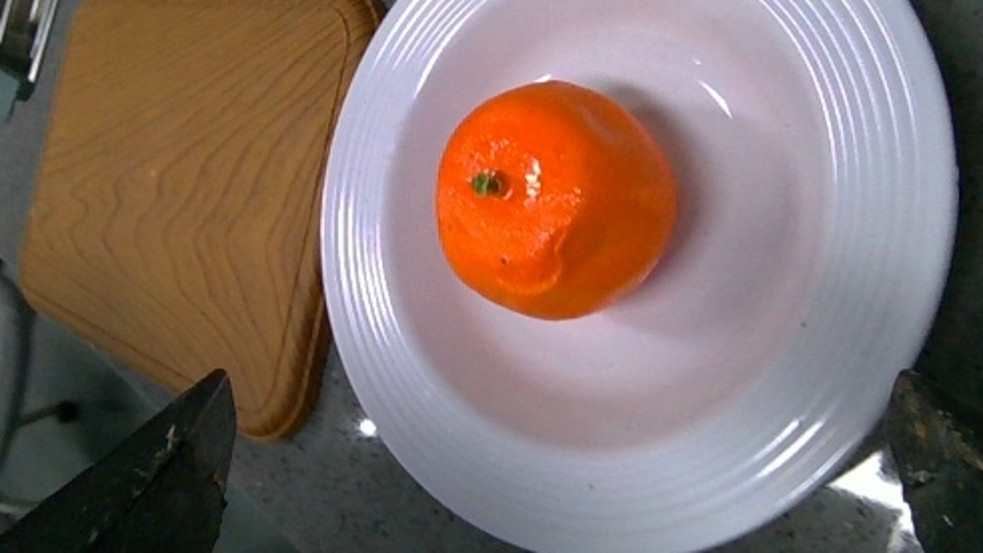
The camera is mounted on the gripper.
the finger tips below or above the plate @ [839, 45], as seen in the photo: below
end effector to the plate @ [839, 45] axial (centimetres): 12.7
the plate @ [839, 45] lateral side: right
